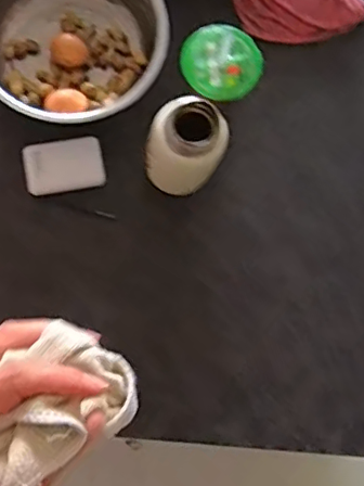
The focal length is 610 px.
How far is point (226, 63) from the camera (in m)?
0.71
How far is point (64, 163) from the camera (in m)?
0.76
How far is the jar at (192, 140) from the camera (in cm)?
70.0
